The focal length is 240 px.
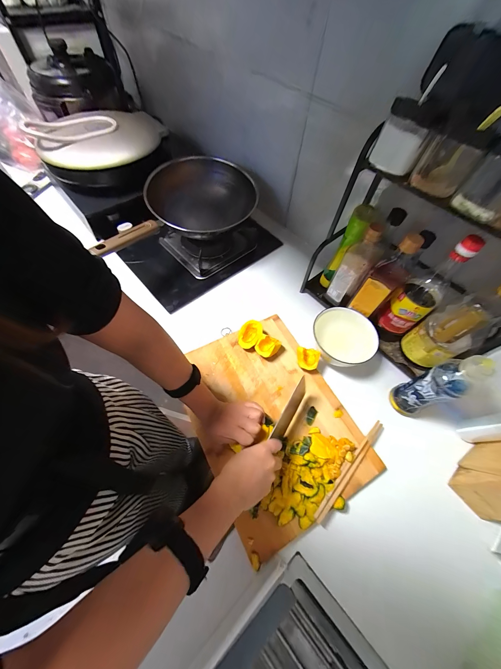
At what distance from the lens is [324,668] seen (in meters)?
0.41

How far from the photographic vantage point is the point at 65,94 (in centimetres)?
81.0

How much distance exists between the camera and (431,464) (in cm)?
56.7

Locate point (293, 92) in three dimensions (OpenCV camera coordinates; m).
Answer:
(0.095, -0.538, 0.546)

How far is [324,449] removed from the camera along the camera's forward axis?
1.586 feet

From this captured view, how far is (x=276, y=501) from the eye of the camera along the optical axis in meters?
0.44

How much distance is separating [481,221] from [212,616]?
70.9cm

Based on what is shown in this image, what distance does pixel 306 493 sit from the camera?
44.4cm

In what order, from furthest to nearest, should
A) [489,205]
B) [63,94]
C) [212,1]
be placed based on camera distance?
[63,94]
[212,1]
[489,205]

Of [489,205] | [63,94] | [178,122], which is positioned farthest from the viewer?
[178,122]

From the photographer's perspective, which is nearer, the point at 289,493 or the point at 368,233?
the point at 289,493

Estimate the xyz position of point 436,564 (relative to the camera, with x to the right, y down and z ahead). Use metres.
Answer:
(0.370, 0.455, 0.485)

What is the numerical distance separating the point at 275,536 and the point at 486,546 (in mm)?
401

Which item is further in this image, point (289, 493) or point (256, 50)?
point (256, 50)

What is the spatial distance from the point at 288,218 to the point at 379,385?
2.127ft

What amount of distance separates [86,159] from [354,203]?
2.585 ft

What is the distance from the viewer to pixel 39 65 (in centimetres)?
82.0

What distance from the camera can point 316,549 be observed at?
583mm

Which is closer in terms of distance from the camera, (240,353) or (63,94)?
(240,353)

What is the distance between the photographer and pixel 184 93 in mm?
899

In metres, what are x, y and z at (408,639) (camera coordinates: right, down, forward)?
(0.278, 0.536, 0.431)

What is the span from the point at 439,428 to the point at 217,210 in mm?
810

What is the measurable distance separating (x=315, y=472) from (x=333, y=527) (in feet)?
0.90
